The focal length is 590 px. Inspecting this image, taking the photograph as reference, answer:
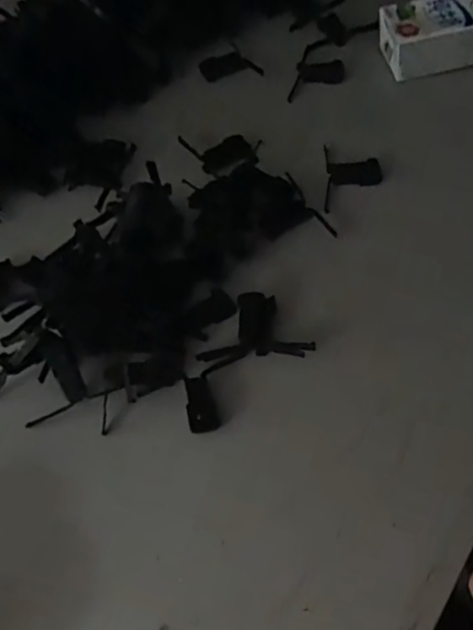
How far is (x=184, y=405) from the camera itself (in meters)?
0.417

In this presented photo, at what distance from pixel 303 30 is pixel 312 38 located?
23mm

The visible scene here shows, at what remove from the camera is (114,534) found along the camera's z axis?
0.378m

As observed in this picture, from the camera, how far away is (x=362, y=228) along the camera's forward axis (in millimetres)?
506

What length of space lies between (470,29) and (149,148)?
1.100 ft

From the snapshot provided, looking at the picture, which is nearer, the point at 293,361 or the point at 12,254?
the point at 293,361

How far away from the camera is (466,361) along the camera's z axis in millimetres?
409

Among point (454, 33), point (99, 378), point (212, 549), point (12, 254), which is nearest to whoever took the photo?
point (212, 549)

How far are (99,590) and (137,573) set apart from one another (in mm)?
25

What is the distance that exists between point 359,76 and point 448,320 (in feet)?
1.064

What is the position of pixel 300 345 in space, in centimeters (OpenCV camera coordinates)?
(4.9, 2.4, 43.1)

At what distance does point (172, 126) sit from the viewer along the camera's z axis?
62.5 centimetres

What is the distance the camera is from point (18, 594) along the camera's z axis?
370 mm

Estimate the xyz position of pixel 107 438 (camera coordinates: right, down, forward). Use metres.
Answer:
(-0.087, 0.089, 0.419)

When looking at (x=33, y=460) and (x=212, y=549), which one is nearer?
(x=212, y=549)

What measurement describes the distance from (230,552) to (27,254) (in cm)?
32.2

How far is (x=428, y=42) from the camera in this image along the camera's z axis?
0.612 meters

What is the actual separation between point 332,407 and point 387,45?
430 millimetres

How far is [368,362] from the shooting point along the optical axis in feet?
1.362

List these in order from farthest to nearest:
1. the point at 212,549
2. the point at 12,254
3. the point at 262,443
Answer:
the point at 12,254 > the point at 262,443 > the point at 212,549

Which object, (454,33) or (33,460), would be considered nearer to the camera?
(33,460)

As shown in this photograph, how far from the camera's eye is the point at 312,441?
0.392 meters

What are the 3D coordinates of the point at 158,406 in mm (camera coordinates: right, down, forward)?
(-53, 67, 423)
